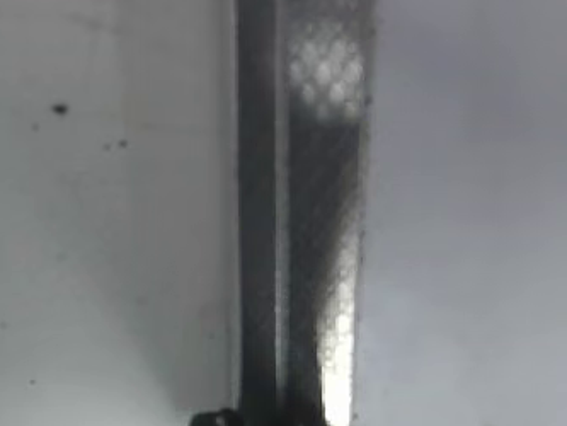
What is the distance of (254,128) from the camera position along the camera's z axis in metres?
0.101

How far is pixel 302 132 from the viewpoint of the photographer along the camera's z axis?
0.332ft

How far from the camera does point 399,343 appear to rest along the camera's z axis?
0.113 metres

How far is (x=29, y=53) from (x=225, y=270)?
1.41 inches

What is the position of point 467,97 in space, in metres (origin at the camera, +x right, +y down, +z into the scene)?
(0.021, -0.013, 0.101)

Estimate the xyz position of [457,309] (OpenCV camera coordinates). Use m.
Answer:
(0.023, 0.013, 0.112)

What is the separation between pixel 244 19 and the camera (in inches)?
3.76

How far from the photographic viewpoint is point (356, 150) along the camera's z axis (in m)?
0.102

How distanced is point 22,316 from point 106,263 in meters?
0.014

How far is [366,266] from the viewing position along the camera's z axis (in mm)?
109

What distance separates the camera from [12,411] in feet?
0.382

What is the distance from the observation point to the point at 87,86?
0.097 metres

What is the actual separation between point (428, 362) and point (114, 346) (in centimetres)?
4.3

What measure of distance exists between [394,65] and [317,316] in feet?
0.111

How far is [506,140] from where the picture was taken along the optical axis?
104 millimetres

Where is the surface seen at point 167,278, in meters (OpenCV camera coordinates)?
(-0.015, 0.009, 0.108)

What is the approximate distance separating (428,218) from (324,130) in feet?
0.059

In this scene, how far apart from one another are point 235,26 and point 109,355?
47 mm
